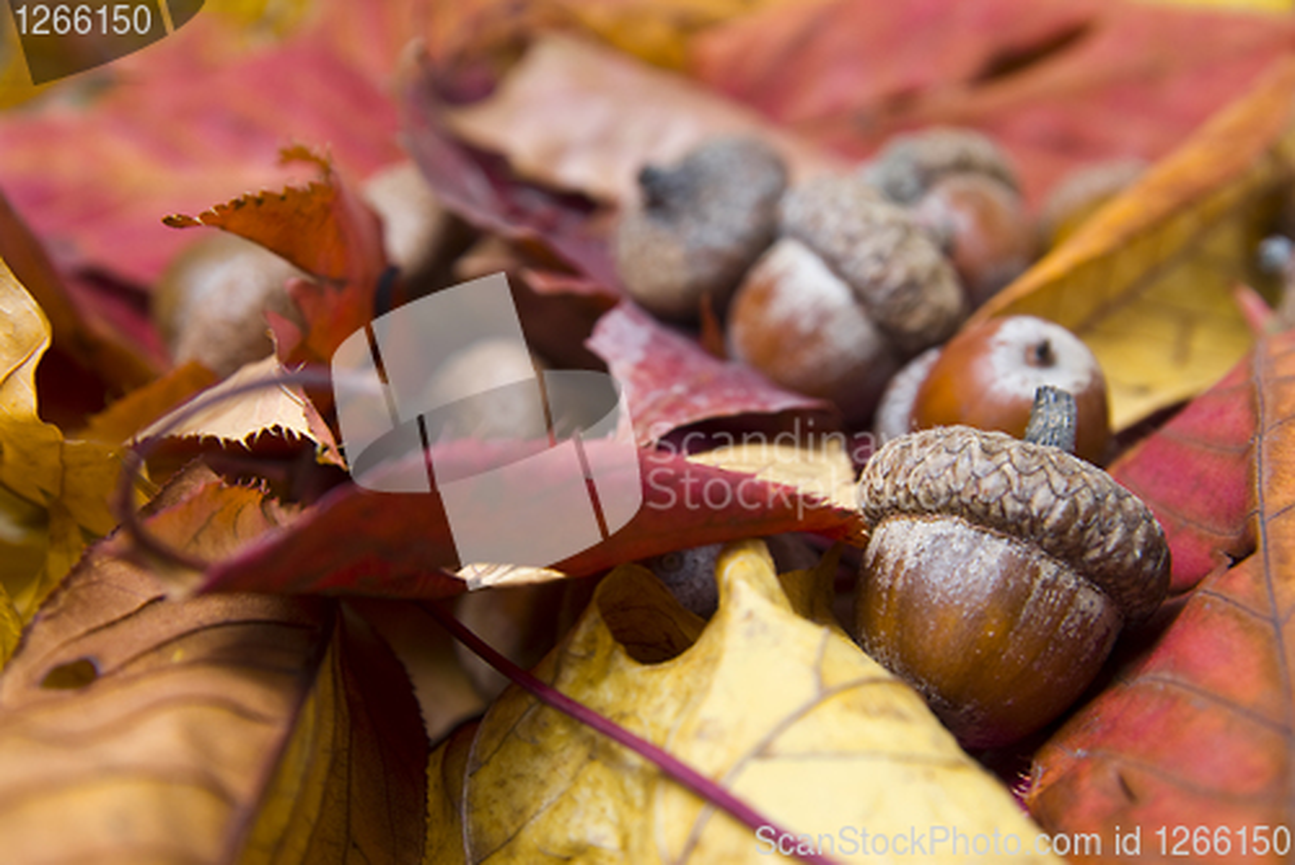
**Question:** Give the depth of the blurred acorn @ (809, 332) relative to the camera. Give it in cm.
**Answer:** 9.6

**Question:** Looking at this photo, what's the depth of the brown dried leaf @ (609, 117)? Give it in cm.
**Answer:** 12.9

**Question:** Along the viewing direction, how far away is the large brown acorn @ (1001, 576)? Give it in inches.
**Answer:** 2.6

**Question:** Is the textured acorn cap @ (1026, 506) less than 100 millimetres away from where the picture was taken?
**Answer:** yep

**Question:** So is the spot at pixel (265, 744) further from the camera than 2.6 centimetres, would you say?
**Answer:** yep

